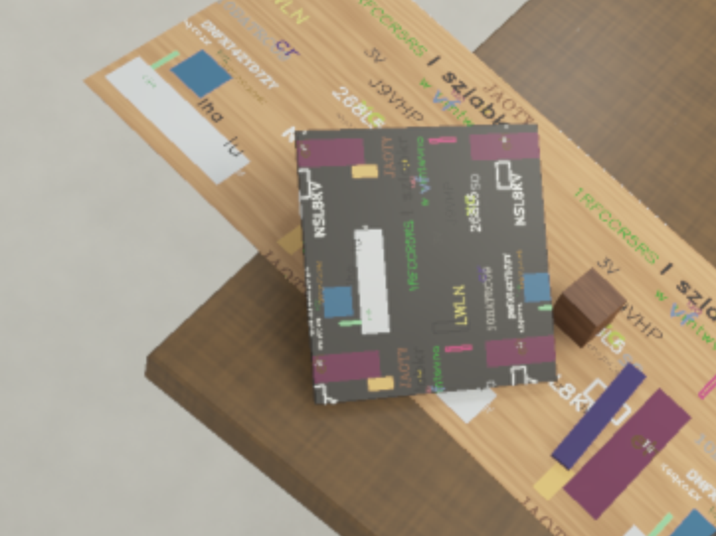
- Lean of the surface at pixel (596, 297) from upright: 90°
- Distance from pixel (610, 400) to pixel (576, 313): 5 cm
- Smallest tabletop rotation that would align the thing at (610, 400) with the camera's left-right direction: 50°
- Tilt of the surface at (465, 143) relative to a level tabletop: 28°
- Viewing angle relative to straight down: 33°
